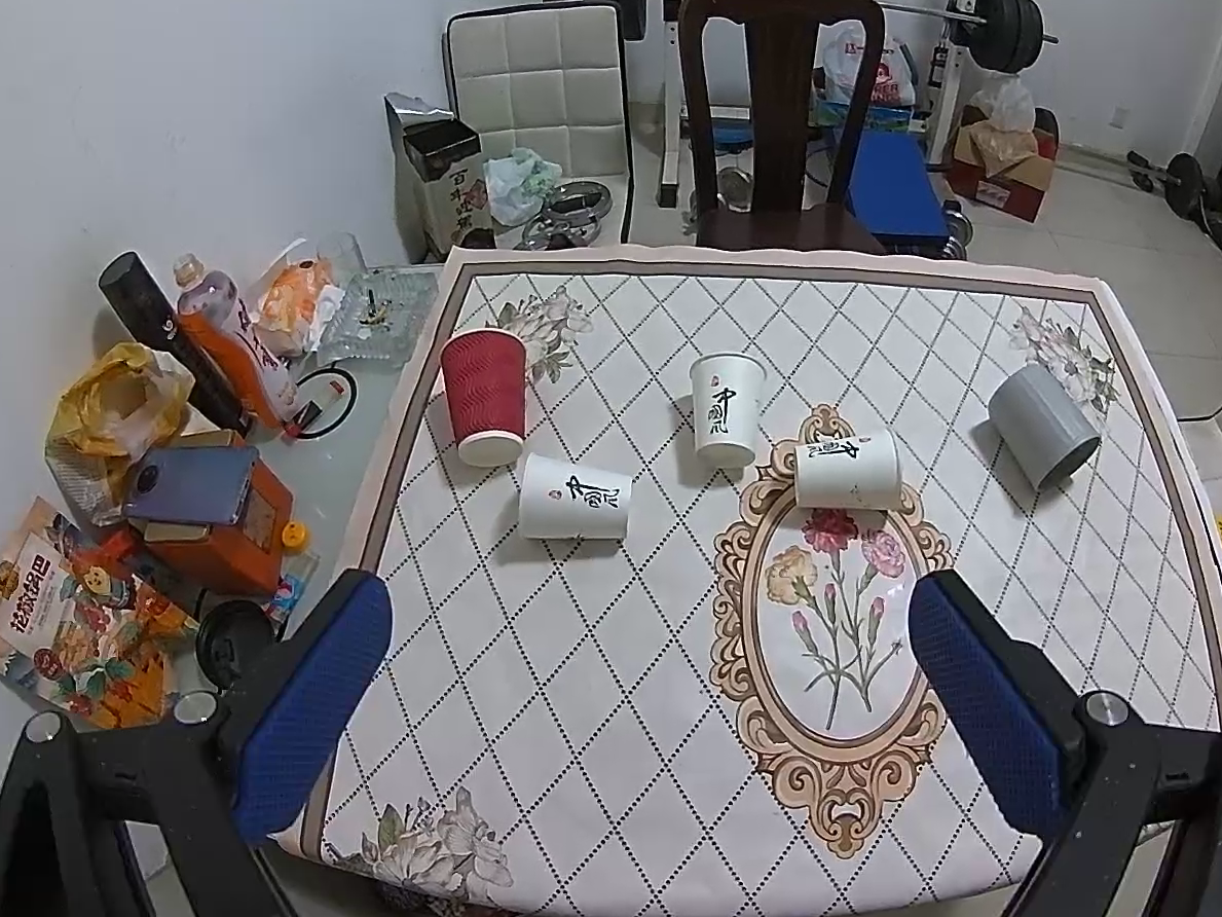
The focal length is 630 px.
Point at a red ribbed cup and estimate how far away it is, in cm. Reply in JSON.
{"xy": [485, 400], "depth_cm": 54.1}
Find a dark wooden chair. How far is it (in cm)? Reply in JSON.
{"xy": [780, 102], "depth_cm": 115.0}
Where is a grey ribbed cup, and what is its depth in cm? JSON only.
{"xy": [1041, 428], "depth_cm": 48.8}
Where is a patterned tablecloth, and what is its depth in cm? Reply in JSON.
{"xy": [641, 720], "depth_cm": 42.3}
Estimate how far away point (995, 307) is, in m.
0.67
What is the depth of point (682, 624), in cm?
47.0
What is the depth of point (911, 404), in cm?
59.0
